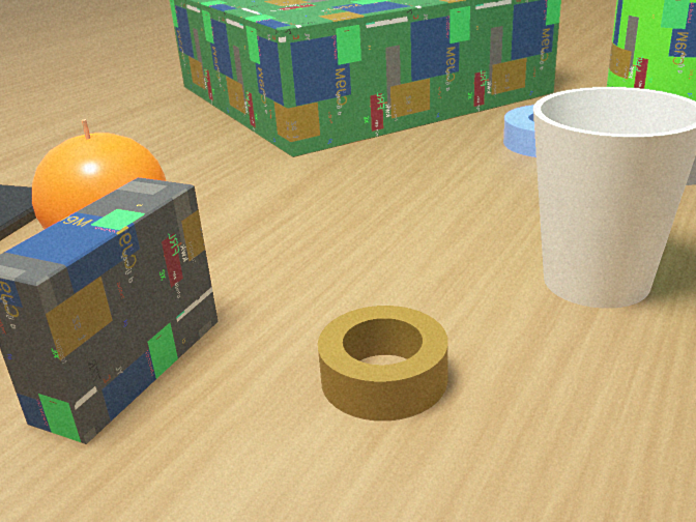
Quick one: depth of the box at (100, 305)?

26.1 cm

The point at (684, 34) closer than the cup at (610, 187)?

no

I'd like the distance from the camera to the point at (542, 15).

59.0 cm

Relative to the camera, is the point at (519, 146) nearer than the point at (152, 258)?

no

Is the point at (555, 111) nearer to the point the photo was taken from than the point at (491, 207)?

yes

How far does the point at (134, 257) lie from the point of view of this shot?

27.4 cm

